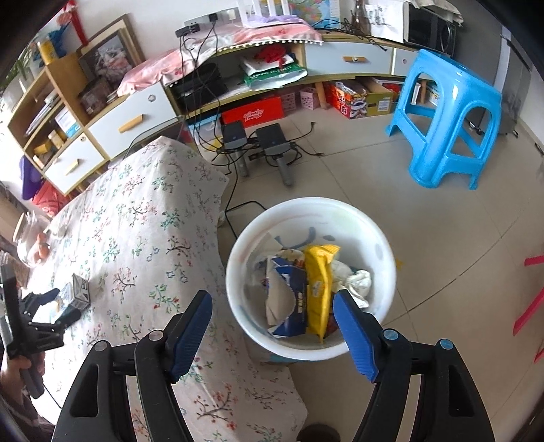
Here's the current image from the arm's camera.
1. Camera distance of the spot at column 414, row 264?
A: 28.2cm
B: 49.3cm
B
2. Which object has the greater depth, the spot at column 162, row 82 or the spot at column 109, row 276?
A: the spot at column 162, row 82
B: the spot at column 109, row 276
A
3. is the spot at column 146, row 226 behind the spot at column 188, row 354 depth-wise
A: No
B: Yes
B
